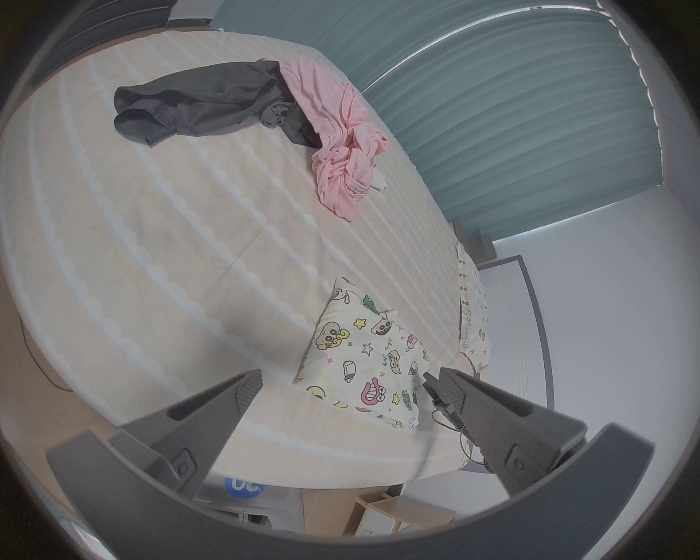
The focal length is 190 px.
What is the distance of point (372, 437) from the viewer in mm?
298

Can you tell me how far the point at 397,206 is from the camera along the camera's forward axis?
2.079 feet

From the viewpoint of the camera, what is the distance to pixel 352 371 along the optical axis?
0.859 feet

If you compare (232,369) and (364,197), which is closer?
(232,369)

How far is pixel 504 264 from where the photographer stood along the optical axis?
1.279 meters

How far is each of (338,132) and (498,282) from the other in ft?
4.985

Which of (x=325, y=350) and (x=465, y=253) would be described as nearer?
(x=325, y=350)

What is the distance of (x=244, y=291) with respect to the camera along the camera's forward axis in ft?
0.720

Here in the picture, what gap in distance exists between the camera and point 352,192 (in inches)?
14.61

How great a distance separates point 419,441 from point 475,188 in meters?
1.688

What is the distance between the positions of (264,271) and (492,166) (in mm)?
1688

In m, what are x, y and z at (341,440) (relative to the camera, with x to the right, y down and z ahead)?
(-0.012, 0.263, 0.252)

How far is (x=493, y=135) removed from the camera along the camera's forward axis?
90.6cm

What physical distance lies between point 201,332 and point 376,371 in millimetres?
255

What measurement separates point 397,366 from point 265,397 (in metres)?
0.240

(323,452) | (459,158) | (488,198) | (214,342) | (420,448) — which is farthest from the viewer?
(488,198)

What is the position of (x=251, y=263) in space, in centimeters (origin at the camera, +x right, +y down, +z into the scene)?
(-13.1, -2.2, 23.5)

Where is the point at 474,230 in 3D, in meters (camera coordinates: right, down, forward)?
(1.185, -0.468, 1.564)

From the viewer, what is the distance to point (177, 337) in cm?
15.1

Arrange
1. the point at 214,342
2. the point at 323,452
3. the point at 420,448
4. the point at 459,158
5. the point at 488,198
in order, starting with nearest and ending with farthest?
the point at 214,342, the point at 323,452, the point at 420,448, the point at 459,158, the point at 488,198

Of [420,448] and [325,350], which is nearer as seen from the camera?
[325,350]

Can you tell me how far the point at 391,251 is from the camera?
50.7 centimetres

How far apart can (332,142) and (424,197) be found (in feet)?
2.717
